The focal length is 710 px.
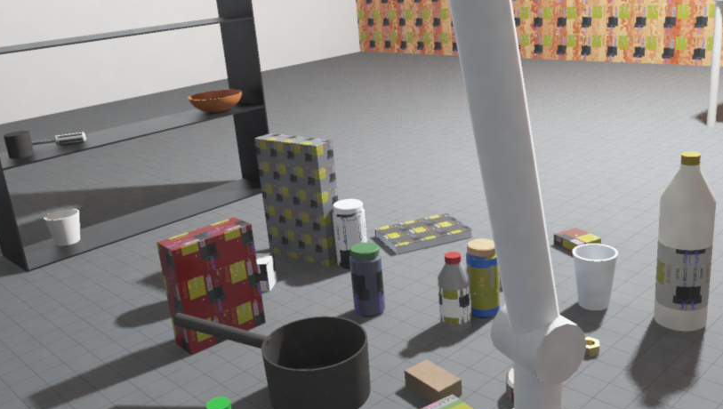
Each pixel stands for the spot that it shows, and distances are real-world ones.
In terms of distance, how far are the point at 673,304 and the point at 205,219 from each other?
4.221ft

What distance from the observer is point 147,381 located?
4.104ft

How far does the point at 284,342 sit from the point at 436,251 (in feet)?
1.92

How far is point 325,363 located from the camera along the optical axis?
124.6 cm

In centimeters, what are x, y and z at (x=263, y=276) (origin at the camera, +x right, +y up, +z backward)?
(-21.2, -15.5, -154.7)

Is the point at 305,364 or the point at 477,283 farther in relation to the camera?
the point at 477,283

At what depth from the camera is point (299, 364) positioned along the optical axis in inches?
48.62

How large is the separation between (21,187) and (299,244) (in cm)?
138.3

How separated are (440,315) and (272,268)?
42.7 centimetres

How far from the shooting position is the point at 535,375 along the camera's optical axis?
0.90m

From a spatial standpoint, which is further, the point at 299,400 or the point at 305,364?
the point at 305,364

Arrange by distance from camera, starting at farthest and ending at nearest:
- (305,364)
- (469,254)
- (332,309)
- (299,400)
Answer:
(332,309) → (469,254) → (305,364) → (299,400)

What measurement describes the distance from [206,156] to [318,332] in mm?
1672

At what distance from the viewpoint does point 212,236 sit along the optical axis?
51.43 inches

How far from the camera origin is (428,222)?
181.2 centimetres

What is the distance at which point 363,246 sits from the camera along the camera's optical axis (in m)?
1.39

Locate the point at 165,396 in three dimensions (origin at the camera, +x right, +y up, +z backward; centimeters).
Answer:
(-32.9, -32.3, -120.3)

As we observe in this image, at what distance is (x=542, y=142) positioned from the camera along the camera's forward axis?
252.7 centimetres

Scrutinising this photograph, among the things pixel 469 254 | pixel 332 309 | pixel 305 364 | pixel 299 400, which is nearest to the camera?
pixel 299 400

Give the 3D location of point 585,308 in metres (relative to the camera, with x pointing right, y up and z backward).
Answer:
(0.428, -0.198, -1.361)

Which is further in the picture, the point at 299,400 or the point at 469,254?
the point at 469,254

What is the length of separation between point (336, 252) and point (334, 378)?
0.61 m

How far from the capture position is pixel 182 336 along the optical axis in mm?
1331
